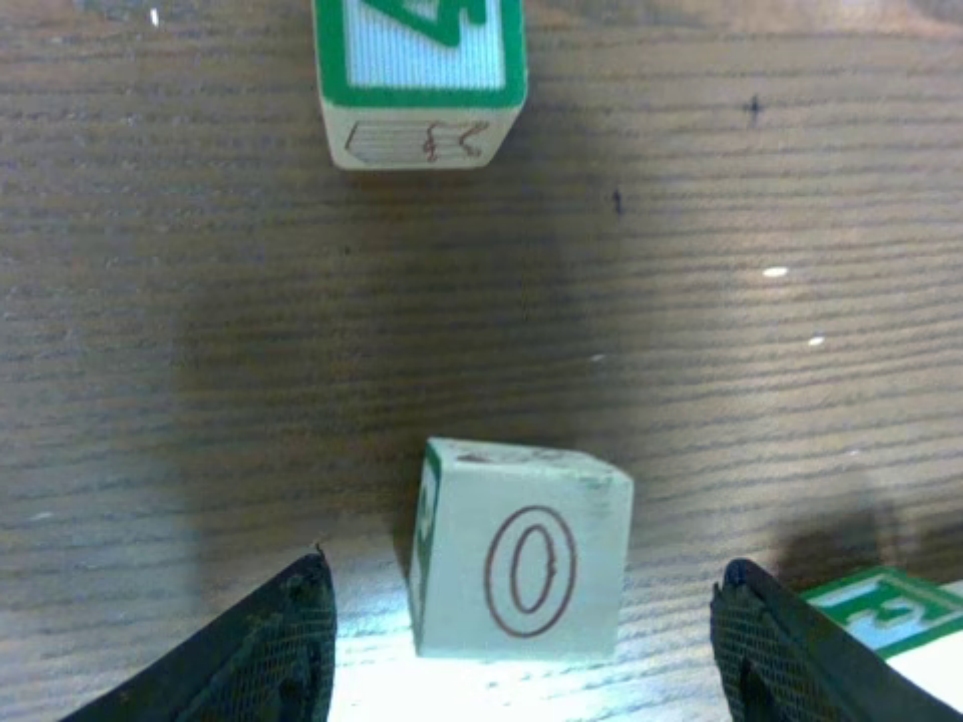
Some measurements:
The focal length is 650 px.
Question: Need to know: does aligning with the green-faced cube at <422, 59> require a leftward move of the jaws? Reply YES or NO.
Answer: YES

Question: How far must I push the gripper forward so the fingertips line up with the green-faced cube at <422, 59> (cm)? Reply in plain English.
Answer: Approximately 3.2 centimeters.

